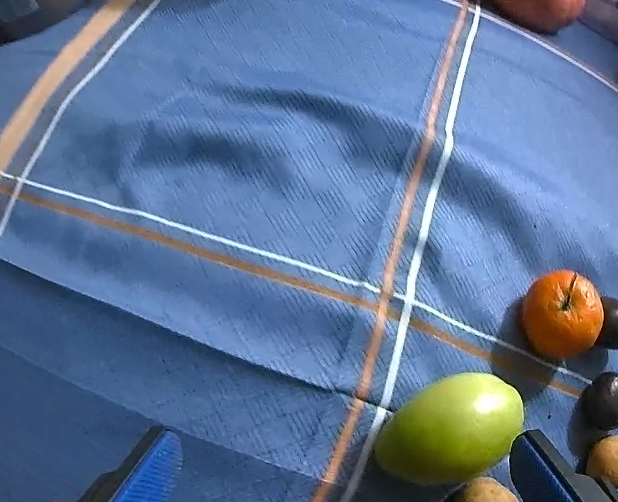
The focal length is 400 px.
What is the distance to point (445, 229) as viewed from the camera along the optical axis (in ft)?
0.55

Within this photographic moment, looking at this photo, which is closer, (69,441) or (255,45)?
(69,441)

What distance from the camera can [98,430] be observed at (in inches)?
5.25

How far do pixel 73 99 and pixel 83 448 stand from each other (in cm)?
18.4

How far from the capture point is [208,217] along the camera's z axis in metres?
0.17

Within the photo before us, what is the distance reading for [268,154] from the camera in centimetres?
17.4

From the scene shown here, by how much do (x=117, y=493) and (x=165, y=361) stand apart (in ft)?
0.25

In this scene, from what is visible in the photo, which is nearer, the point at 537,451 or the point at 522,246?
the point at 537,451

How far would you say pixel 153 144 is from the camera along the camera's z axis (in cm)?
17.6

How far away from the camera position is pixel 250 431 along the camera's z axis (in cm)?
13.7

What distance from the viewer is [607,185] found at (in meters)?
0.18

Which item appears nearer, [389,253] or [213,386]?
[213,386]

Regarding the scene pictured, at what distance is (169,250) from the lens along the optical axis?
160 millimetres

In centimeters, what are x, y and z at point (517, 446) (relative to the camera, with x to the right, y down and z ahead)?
(5.9, 5.4, 9.1)

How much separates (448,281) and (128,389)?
5.50 inches

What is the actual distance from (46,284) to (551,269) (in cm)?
23.6

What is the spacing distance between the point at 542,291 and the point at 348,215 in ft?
0.29

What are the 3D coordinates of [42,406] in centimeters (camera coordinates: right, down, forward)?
(-11.9, 6.1, 13.5)

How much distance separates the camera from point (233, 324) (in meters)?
0.15

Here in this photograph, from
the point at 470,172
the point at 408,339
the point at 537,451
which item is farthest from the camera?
the point at 470,172

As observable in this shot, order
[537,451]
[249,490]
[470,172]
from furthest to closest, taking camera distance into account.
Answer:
1. [470,172]
2. [249,490]
3. [537,451]

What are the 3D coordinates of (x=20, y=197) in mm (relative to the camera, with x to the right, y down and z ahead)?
(-152, -34, 167)

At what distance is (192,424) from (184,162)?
0.11 m
